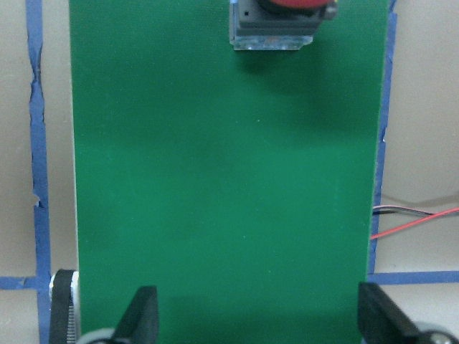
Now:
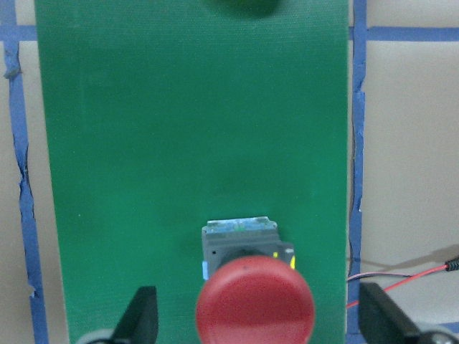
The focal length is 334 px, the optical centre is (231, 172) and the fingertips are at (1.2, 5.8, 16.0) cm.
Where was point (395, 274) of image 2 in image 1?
[416, 211]
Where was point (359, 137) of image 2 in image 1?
[389, 62]
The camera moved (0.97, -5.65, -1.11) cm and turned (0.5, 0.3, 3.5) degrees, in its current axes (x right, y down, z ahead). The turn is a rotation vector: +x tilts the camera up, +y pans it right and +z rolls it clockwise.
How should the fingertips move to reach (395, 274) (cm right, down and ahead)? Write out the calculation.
Match in image 1: (416, 211)
Lens distortion: small
Without the rotation = (416, 211) rotated by (-0.5, -0.3, -3.5) degrees = (416, 203)
Parallax in y = 203 - 274 = -71 px
Pixels from centre = 203 - 172 = 31 px
Depth = (focal length * move down - pixels from centre * move ahead) / parallax = (334 * (-5.65) - 31 * (-1.11)) / (-71) = (-1887.1 - (-34.41)) / (-71) = -1852.69 / (-71) = 26.1 cm
Right of the camera = (x - centre x) * depth / focal length = (395 - 231) * 26.1 / 334 = 12.8 cm
Down from the camera = (y - centre y) * depth / focal length = (274 - 172) * 26.1 / 334 = 8.0 cm
Offset = (right, down, depth) - fingertips = (12.8, 8.0, 26.1) - (1.2, 5.8, 16.0) = (11.6, 2.2, 10.1) cm
If I closed now, would that point be between the fingertips? no
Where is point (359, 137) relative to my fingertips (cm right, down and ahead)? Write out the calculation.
Match in image 1: (389, 62)
Lens distortion: small
Without the rotation = (389, 62) rotated by (-0.5, -0.3, -3.5) degrees = (380, 56)
Parallax in y = 56 - 137 = -81 px
Pixels from centre = 56 - 172 = -116 px
Depth = (focal length * move down - pixels from centre * move ahead) / parallax = (334 * (-5.65) - (-116) * (-1.11)) / (-81) = (-1887.1 - 128.76) / (-81) = -2015.86 / (-81) = 24.9 cm
Right of the camera = (x - centre x) * depth / focal length = (359 - 231) * 24.9 / 334 = 9.5 cm
Down from the camera = (y - centre y) * depth / focal length = (137 - 172) * 24.9 / 334 = -2.6 cm
Offset = (right, down, depth) - fingertips = (9.5, -2.6, 24.9) - (1.2, 5.8, 16.0) = (8.3, -8.4, 8.9) cm
If I closed now, would that point be between the fingertips? no
